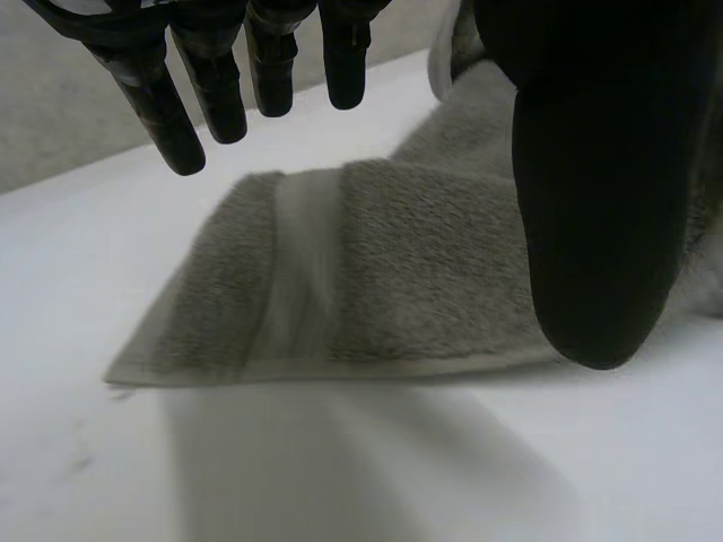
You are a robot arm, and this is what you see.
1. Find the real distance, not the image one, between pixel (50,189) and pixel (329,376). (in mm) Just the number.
579
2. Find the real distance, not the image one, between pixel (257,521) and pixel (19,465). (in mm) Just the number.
104
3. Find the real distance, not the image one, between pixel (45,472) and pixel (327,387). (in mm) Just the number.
109
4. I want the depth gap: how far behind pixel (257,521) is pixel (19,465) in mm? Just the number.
32
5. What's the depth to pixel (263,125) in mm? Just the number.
626
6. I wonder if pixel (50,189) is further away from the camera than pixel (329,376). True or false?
true
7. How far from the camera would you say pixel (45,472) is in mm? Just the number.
164
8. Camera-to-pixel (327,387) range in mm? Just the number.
175
